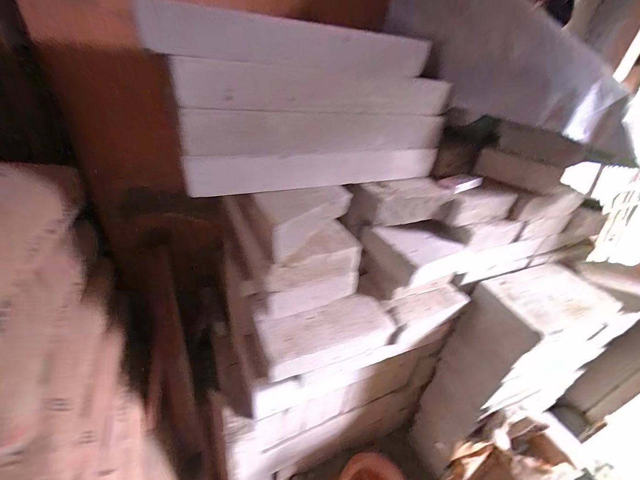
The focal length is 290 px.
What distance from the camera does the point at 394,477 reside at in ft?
3.460

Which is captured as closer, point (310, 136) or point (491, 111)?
point (310, 136)

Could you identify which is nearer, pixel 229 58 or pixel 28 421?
pixel 28 421

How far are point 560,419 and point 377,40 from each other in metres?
1.652

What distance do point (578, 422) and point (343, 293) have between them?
136.9 cm

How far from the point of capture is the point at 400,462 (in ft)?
3.929

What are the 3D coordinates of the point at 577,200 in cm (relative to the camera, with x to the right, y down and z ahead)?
(70.7, -10.8, 80.1)

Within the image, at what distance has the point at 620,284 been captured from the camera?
0.881 meters

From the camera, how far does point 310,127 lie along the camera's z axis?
22.30 inches

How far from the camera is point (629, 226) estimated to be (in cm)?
194.5

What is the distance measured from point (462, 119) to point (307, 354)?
26.20 inches

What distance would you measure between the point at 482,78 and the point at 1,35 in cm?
98.9

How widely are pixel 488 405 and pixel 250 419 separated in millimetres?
707

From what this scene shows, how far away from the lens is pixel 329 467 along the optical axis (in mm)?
1160

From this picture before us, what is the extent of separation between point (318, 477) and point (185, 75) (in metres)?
1.393

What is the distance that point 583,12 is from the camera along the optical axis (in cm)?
97.3

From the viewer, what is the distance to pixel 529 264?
0.914 metres

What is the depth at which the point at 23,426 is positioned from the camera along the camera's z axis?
0.382 metres

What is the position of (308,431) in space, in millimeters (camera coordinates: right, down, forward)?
(-38, 630, 960)

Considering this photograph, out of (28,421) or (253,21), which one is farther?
(253,21)

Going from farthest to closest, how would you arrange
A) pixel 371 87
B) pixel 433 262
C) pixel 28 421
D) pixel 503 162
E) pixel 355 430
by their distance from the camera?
pixel 355 430 → pixel 503 162 → pixel 433 262 → pixel 371 87 → pixel 28 421

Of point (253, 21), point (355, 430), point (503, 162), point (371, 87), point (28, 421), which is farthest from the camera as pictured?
point (355, 430)

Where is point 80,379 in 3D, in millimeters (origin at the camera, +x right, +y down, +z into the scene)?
(-432, 253, 526)
